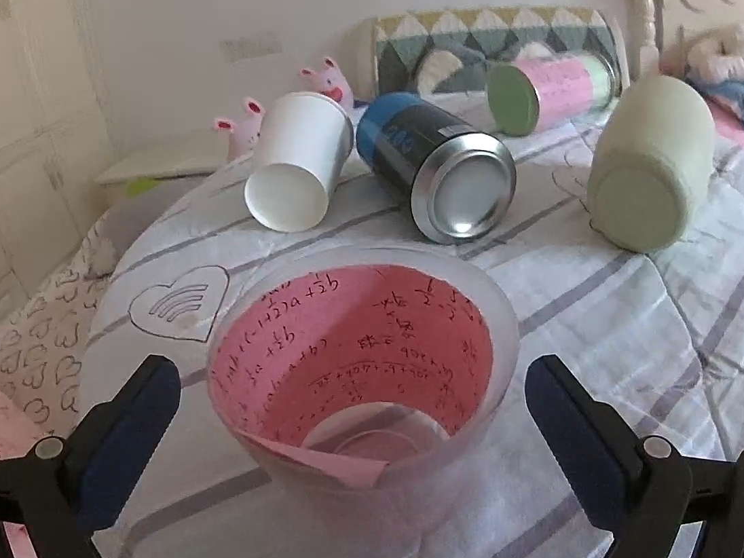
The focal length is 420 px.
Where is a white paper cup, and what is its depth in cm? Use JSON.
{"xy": [308, 136], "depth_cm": 25.8}
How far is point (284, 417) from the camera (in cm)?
11.4
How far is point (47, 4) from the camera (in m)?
1.30
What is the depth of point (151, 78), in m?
1.55
